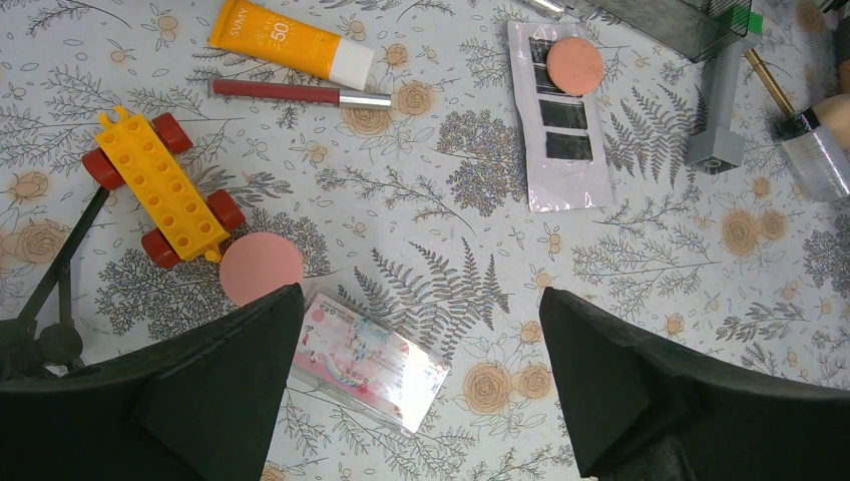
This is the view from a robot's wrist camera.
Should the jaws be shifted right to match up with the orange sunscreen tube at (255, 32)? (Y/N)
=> N.
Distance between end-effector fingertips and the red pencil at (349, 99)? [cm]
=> About 22.6 cm.
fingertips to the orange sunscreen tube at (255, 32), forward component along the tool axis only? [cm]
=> About 23.8 cm.
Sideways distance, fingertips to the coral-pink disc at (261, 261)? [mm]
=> Left: 112 mm.
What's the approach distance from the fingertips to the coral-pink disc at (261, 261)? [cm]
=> About 10.0 cm.
